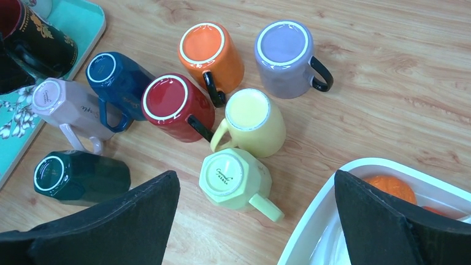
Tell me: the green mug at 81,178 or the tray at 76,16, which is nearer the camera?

The green mug

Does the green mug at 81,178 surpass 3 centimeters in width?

Yes

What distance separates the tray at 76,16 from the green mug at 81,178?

41 centimeters

